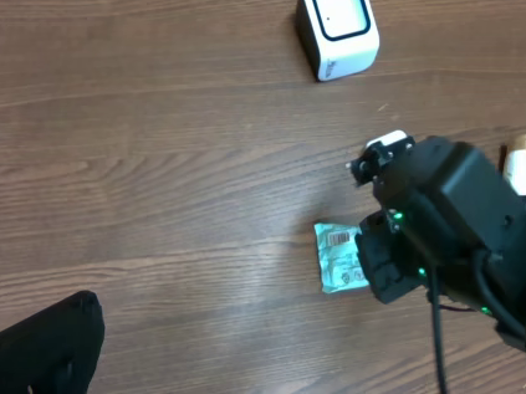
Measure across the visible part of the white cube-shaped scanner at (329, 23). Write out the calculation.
Actual size ~ 10.1 cm
Edge pixels: (299, 32), (371, 12)
Size in the image = sqrt((371 - 299)**2 + (32 - 12)**2) = 75 px
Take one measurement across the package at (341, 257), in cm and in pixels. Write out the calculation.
Actual size ~ 7.6 cm
Edge pixels: (337, 225), (345, 289)
Size in the image = sqrt((345 - 337)**2 + (289 - 225)**2) = 64 px
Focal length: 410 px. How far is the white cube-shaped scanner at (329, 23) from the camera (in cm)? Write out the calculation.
Distance from the camera = focal length * actual size / size in the image = 410 * 10.1 / 75 = 55.2 cm
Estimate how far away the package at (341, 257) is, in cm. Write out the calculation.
Distance from the camera = focal length * actual size / size in the image = 410 * 7.6 / 64 = 48.7 cm
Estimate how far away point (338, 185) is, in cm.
53.6
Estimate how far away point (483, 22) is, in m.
0.667
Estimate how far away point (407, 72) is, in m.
0.610
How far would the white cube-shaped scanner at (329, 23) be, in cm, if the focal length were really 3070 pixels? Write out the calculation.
Distance from the camera = focal length * actual size / size in the image = 3070 * 10.1 / 75 = 413.4 cm
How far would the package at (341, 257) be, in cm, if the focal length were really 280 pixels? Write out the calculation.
Distance from the camera = focal length * actual size / size in the image = 280 * 7.6 / 64 = 33.2 cm
